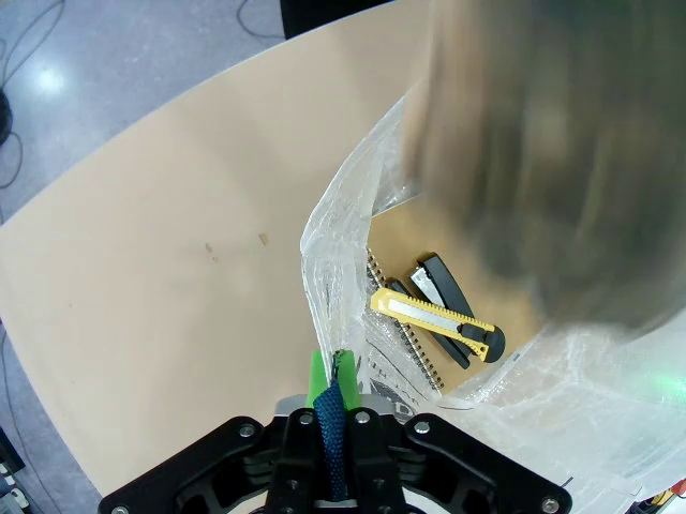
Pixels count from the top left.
- Let me know whether the yellow utility knife seen at <433, 324> is farther from the camera than 20 centimetres.
- yep
- dist the spiral notebook seen at <394, 233> to the yellow utility knife seen at <433, 324>, in centimetres?
- The straight-line distance between the spiral notebook seen at <394, 233> and the yellow utility knife seen at <433, 324> is 7.3 centimetres.
- What's the 3D distance the point at <95, 454> to the point at <40, 179>, in centimetres?
- In the real scene, the point at <95, 454> and the point at <40, 179> are separated by 141.9 centimetres, point to point.
- Is the distance from the camera to the spiral notebook seen at <394, 233> smaller than the distance from the camera to the point at <255, 27>?
- yep
- Compute the depth of the point at <351, 125> in camera coordinates. [centimetres]
- As far as I can tell, the point at <351, 125> is 39.9 centimetres from the camera.
- If you measured straight from the point at <15, 177> to the point at <444, 233> with a ruler, what would you get, in centimetres?
- The point at <15, 177> and the point at <444, 233> are 182.1 centimetres apart.
- Tell me the distance from the viewpoint to the point at <40, 179>. [centimetres]
- In camera coordinates, the point at <40, 179> has a depth of 125.1 centimetres.
